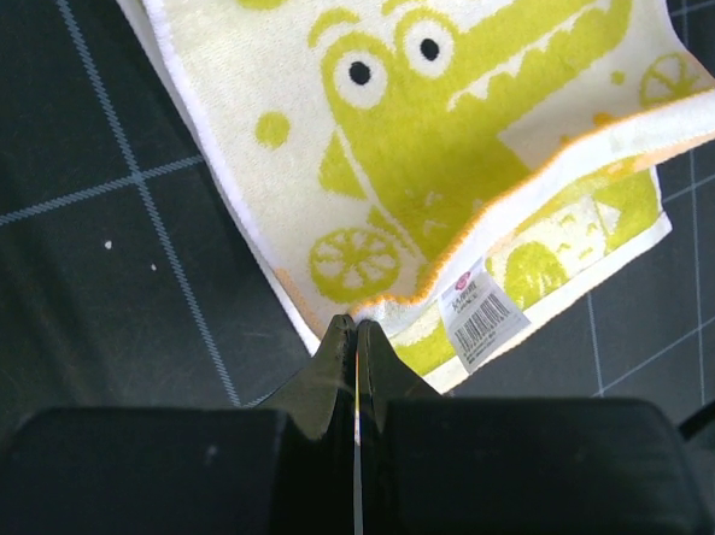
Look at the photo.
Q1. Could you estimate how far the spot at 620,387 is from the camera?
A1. 319 mm.

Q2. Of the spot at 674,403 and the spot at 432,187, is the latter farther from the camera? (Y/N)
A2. N.

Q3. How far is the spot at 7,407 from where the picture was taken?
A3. 177 mm.

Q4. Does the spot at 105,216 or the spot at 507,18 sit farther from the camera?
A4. The spot at 507,18.

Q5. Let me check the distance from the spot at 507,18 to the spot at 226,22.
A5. 130 mm.

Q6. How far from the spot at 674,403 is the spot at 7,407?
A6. 412 mm.

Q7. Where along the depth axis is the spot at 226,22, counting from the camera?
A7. 177 mm.

